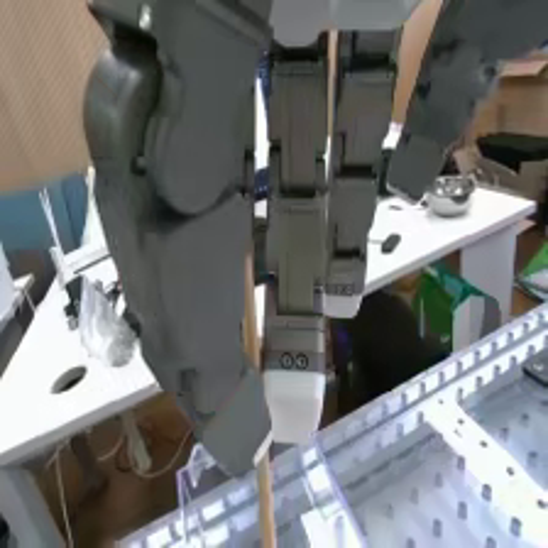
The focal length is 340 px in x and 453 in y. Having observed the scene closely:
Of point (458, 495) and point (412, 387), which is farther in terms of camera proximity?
point (412, 387)

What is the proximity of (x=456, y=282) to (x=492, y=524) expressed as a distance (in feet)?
3.829

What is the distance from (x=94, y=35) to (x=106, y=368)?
216.6 centimetres

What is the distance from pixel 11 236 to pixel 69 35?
1.015 meters

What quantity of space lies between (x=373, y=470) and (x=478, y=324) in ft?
3.037

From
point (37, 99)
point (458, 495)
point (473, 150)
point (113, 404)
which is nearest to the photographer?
point (458, 495)

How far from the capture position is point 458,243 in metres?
0.735

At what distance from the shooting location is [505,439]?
0.300 metres

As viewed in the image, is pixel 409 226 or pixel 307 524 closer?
pixel 307 524

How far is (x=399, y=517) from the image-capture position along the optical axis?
27.2 cm

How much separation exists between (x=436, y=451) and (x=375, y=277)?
394 mm

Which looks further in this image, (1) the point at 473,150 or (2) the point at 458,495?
(1) the point at 473,150

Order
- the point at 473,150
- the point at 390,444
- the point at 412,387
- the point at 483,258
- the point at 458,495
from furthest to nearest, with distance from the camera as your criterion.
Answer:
the point at 473,150
the point at 483,258
the point at 412,387
the point at 390,444
the point at 458,495

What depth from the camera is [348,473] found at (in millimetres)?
308

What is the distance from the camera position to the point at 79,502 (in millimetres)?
1355

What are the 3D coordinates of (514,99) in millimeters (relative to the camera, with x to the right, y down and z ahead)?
(1948, -1074, 2726)

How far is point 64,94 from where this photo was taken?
2.193 meters

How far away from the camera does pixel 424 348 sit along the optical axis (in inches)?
35.14

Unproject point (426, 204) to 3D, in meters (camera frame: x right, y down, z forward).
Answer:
(0.404, -0.139, 0.903)

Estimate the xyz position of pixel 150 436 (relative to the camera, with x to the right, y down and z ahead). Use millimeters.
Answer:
(-583, 567, 1529)

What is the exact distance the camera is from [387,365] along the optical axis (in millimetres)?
899

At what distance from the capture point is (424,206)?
0.899 meters

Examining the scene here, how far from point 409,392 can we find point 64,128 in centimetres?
260.1
